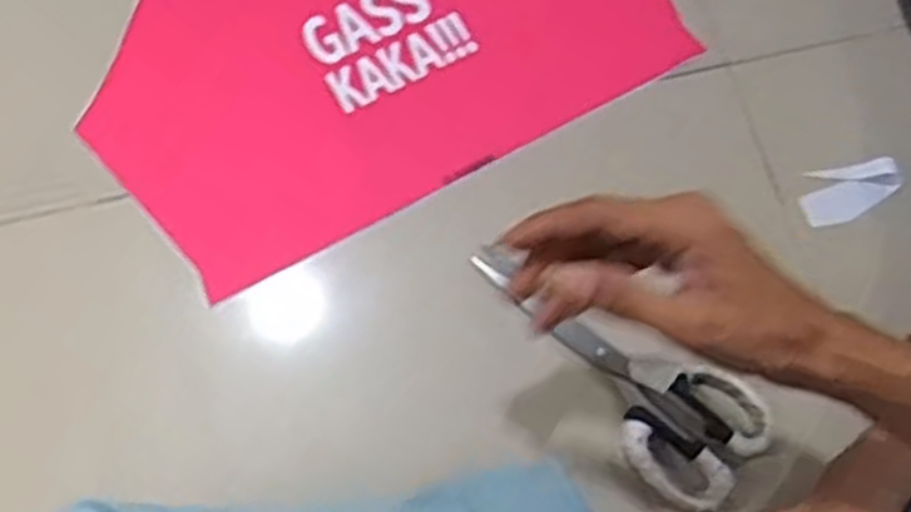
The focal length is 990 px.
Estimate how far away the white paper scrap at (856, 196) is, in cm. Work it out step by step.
Edge pixels: (798, 203), (902, 182)
Physical size ≈ 6.9 cm
Size in pixels = √((902 − 798)² + (203 − 182)²) = 106 px
Distance from the camera = focal length × physical size ÷ size in pixels = 990 × 6.9 ÷ 106 = 64.4 cm
